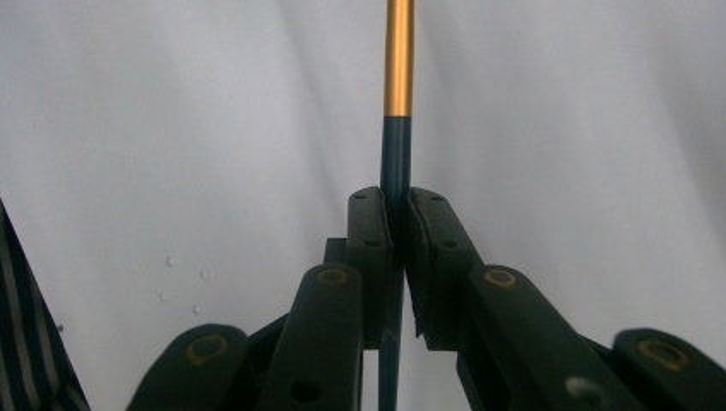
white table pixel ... <598, 129>
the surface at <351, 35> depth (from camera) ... 14.9 cm
